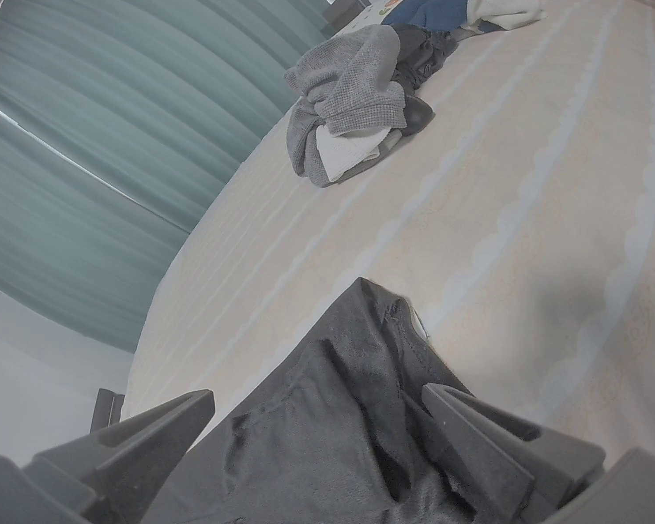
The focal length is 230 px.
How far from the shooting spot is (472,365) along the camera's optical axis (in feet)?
0.339

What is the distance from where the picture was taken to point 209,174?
127.3cm

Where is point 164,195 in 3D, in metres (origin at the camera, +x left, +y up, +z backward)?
(1.026, 0.438, -1.223)

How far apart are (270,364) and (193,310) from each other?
36.3 cm

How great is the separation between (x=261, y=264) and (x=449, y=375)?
271 millimetres

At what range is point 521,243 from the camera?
0.114 meters

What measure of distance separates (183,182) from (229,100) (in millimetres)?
561

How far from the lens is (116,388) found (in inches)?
55.90

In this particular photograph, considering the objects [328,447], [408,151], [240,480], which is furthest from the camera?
[408,151]

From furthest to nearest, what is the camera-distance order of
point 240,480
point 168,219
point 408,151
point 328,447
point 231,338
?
point 168,219, point 231,338, point 408,151, point 240,480, point 328,447

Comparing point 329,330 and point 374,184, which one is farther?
point 374,184

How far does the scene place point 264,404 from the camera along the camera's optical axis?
0.174 m

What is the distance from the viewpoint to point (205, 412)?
0.076m

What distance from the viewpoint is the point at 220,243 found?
21.81 inches

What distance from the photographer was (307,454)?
0.408 feet

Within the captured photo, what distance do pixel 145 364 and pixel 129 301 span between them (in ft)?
4.406

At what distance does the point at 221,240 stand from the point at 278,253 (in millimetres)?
334

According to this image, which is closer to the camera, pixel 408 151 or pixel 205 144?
pixel 408 151

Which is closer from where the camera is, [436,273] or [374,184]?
[436,273]

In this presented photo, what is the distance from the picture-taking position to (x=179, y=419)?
0.194 ft

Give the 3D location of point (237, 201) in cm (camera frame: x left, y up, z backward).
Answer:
(27.1, 18.8, -65.3)

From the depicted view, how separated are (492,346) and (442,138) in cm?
19.6

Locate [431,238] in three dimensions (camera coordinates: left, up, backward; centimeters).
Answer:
(-7.6, 1.8, -16.0)
